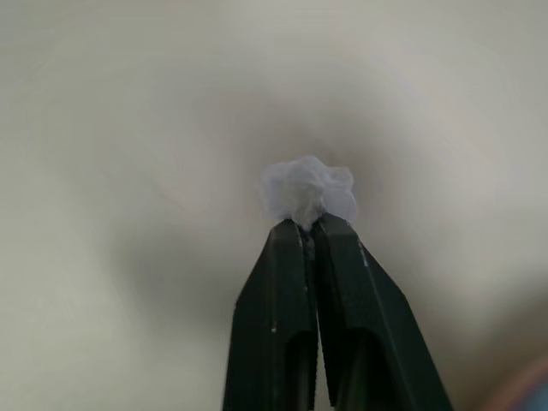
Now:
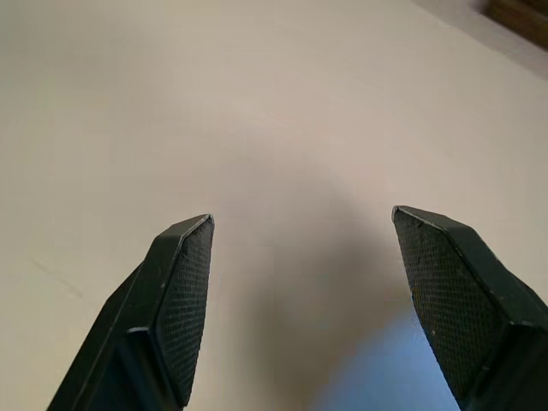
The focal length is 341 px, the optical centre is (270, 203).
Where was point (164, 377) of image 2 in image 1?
on the gripper
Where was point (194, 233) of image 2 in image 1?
on the gripper
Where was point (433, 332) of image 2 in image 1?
on the gripper
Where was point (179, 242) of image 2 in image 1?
on the gripper
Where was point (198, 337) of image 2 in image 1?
on the gripper
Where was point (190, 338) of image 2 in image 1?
on the gripper
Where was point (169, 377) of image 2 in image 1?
on the gripper
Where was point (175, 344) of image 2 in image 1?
on the gripper
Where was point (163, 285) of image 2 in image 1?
on the gripper
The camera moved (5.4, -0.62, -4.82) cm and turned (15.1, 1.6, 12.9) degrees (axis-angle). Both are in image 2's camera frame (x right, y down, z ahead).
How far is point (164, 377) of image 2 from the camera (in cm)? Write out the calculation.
In image 1: it moves with the camera, so can't triangulate
Estimated depth ≈ 6.3 cm
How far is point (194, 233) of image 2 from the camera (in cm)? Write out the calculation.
In image 1: it moves with the camera, so can't triangulate
Estimated depth ≈ 8.2 cm
